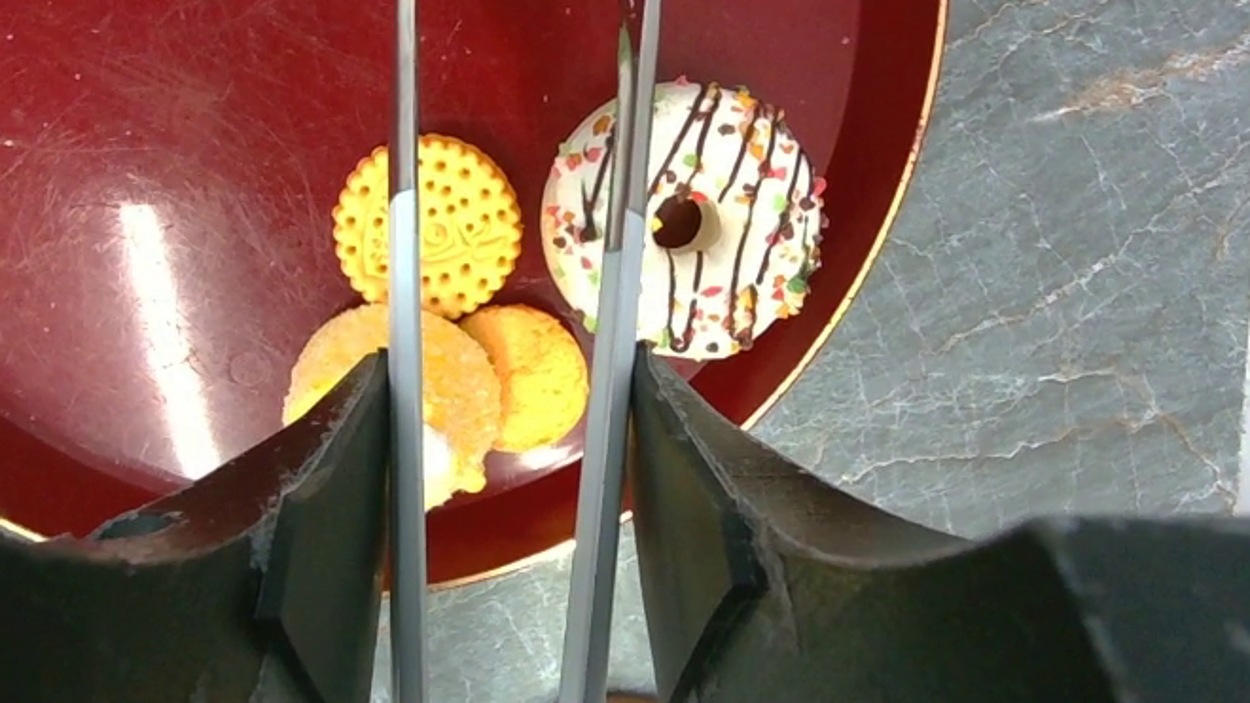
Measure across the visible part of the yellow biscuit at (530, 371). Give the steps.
Real span ≈ 4.1 cm
Edges: (512, 306), (551, 444)
Span in pixels = sqrt((551 - 512)^2 + (444 - 306)^2) = 143 px
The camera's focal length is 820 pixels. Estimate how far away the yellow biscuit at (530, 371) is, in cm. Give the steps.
Depth = focal length * real span / span in pixels = 820 * 4.1 / 143 = 23.5 cm
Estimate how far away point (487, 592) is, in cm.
24.8
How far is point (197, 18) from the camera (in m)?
0.205
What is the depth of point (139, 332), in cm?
22.0
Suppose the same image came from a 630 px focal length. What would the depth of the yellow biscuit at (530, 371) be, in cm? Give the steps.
Depth = focal length * real span / span in pixels = 630 * 4.1 / 143 = 18.1 cm
